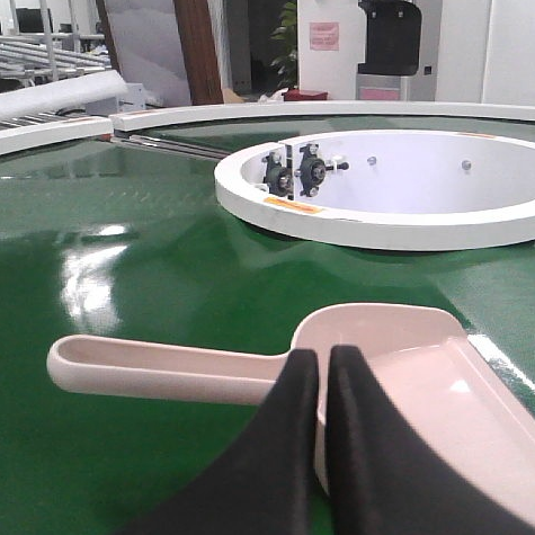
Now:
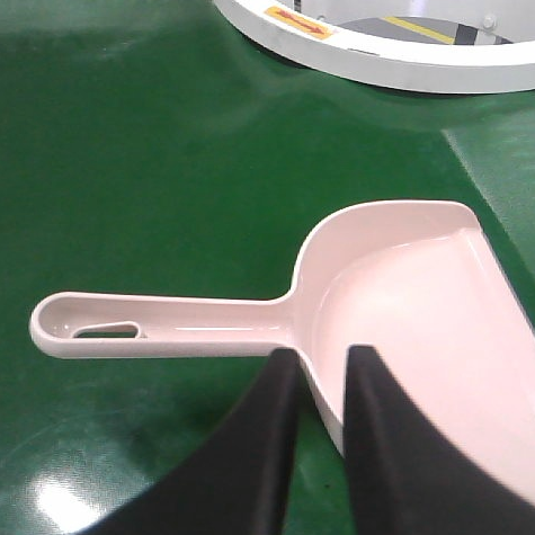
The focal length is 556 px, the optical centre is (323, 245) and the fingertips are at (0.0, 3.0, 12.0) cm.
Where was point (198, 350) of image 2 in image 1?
[200, 389]
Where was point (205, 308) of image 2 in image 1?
[207, 361]
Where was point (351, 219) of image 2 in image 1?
[343, 316]
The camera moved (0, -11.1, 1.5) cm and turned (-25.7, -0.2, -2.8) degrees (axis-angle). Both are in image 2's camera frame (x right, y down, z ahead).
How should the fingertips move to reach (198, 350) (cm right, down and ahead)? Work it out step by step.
Same point in image 1: (200, 389)
Lens distortion: small
With the camera's turn undone = (200, 389) rotated by (25.7, 0.2, 2.8) degrees = (203, 129)
Disparity in y = 129 - 350 = -221 px
Pixels from centre = 129 - 245 = -116 px
Depth = (focal length * move down - pixels from centre * move ahead) / disparity = (556 * (-11.1) - (-116) * 1.5) / (-221) = (-6171.6 - (-174)) / (-221) = -5997.6 / (-221) = 27.1 cm
Right of the camera = (x - centre x) * depth / focal length = (198 - 323) * 27.1 / 556 = -6.1 cm
Down from the camera = (y - centre y) * depth / focal length = (350 - 245) * 27.1 / 556 = 5.1 cm
From the fingertips = (right, down, depth) - fingertips = (-6.1, 5.1, 27.1) - (0.0, 3.0, 12.0) = (-6.1, 2.1, 15.1) cm
Between the fingers? no
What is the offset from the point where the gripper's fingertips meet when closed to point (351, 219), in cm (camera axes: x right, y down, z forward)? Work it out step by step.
Same point in image 1: (343, 316)
Lens distortion: small
With the camera's turn undone = (343, 316) rotated by (25.7, 0.2, 2.8) degrees = (349, 61)
Disparity in y = 61 - 219 = -158 px
Pixels from centre = 61 - 245 = -184 px
Depth = (focal length * move down - pixels from centre * move ahead) / disparity = (556 * (-11.1) - (-184) * 1.5) / (-158) = (-6171.6 - (-276)) / (-158) = -5895.6 / (-158) = 37.3 cm
Right of the camera = (x - centre x) * depth / focal length = (351 - 323) * 37.3 / 556 = 1.9 cm
Down from the camera = (y - centre y) * depth / focal length = (219 - 245) * 37.3 / 556 = -1.7 cm
From the fingertips = (right, down, depth) - fingertips = (1.9, -1.7, 37.3) - (0.0, 3.0, 12.0) = (1.9, -4.7, 25.3) cm
Between the fingers? no
